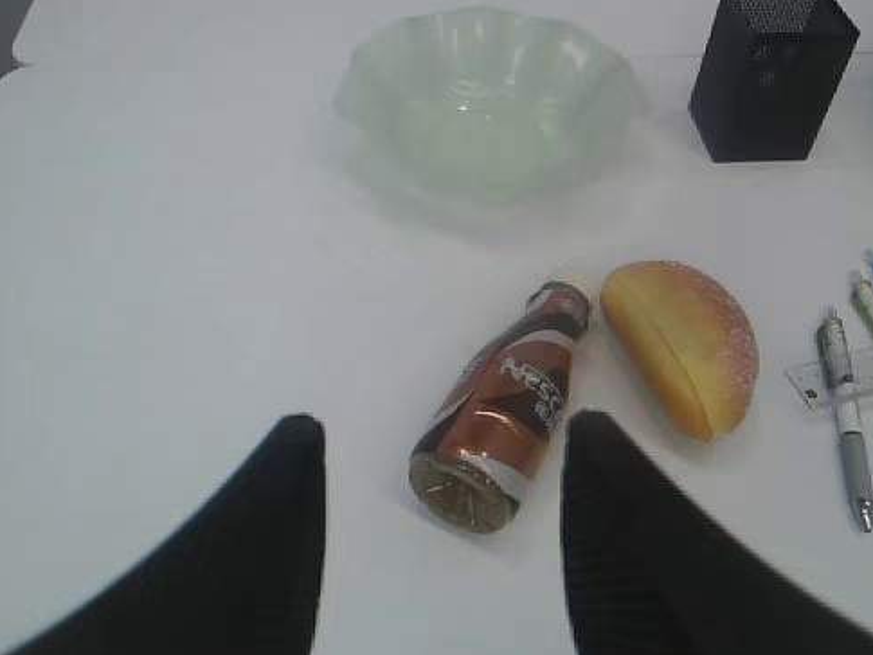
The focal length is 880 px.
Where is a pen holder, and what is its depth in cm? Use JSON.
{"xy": [782, 40], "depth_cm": 58.8}
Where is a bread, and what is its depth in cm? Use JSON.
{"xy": [683, 328], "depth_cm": 46.8}
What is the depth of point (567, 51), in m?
0.691
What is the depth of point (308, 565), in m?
0.107
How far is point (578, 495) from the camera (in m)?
0.108
